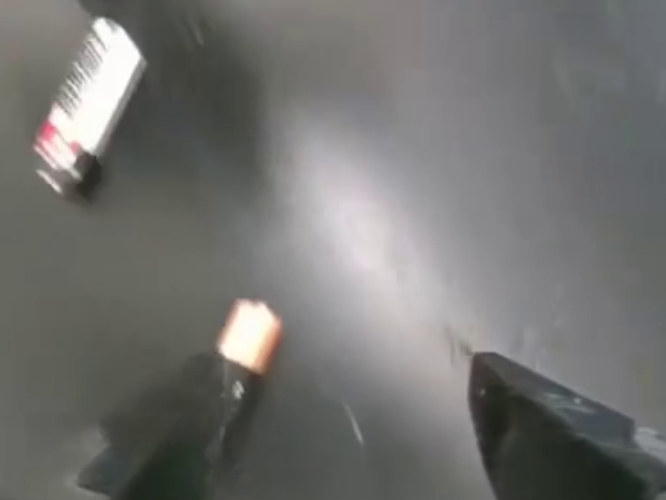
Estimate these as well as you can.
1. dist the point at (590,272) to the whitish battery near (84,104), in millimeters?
159 mm
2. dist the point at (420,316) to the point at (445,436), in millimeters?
35 mm
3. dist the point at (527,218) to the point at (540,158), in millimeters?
20 mm
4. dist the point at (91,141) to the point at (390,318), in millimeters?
103 mm
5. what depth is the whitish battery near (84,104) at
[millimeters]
170 mm
